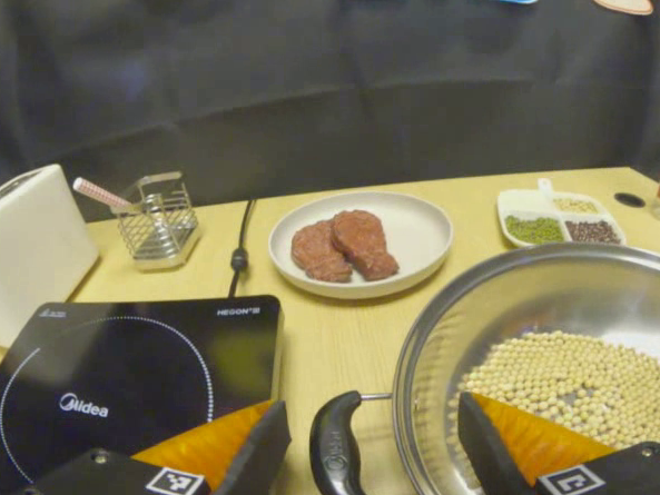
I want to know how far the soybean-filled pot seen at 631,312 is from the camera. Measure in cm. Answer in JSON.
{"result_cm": 22.1}
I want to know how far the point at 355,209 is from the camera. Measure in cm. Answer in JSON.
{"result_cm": 50.4}
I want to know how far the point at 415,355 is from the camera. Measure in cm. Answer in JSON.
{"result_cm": 19.1}
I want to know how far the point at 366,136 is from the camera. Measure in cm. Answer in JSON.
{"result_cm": 59.0}
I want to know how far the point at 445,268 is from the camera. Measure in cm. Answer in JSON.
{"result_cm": 37.8}
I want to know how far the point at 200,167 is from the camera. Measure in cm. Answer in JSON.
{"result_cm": 60.8}
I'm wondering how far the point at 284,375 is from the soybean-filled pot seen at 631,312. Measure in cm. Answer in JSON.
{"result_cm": 31.0}
